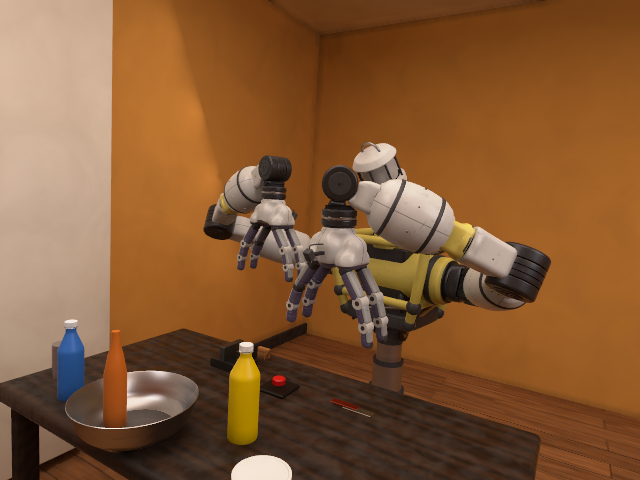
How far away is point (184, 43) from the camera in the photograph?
2583 millimetres

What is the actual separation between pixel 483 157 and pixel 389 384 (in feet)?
6.78

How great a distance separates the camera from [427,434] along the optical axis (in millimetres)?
1140

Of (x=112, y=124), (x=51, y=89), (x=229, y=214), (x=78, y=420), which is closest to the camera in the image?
(x=78, y=420)

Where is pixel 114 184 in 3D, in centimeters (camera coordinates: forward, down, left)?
(229.3, -29.4, 108.8)

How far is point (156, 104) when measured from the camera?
246.2 cm

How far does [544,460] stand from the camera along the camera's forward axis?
2.26 meters

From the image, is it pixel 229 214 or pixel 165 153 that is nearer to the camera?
pixel 229 214

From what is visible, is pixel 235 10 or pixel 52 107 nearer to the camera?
pixel 52 107

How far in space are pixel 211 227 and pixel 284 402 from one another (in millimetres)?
771

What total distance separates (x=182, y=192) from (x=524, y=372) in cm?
268.3

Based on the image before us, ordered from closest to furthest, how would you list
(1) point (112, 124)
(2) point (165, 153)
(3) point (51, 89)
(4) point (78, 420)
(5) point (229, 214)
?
(4) point (78, 420), (5) point (229, 214), (3) point (51, 89), (1) point (112, 124), (2) point (165, 153)

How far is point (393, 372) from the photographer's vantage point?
5.796ft

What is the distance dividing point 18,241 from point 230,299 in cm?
160.3

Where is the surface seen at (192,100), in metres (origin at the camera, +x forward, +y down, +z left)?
(2.680, -0.864, 0.789)

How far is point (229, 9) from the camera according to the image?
286.4cm

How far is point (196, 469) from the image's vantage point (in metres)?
0.94

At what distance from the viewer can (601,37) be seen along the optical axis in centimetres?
277.5

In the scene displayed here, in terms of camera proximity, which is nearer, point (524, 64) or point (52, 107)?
point (52, 107)

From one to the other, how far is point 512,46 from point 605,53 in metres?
0.57

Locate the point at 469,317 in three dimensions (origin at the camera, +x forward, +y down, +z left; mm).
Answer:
(3304, 591, -1141)

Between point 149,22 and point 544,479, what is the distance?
311.6cm

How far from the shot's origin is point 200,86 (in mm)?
2723
